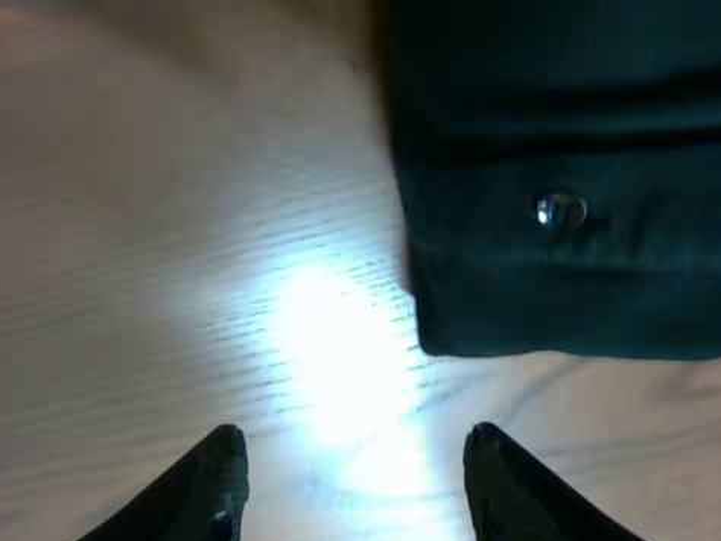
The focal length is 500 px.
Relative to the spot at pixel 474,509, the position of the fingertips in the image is higher.
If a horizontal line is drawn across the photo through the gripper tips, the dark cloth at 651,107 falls above it.
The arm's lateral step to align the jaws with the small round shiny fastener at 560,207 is 69 mm to the right.
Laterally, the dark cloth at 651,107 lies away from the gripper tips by 99 mm to the right.
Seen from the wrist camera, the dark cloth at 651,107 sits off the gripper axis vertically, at 51 mm up.
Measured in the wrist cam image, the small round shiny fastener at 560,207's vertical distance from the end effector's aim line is 19 mm up.
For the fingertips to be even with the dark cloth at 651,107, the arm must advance 100 mm.
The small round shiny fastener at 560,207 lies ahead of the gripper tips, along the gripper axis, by 89 mm.
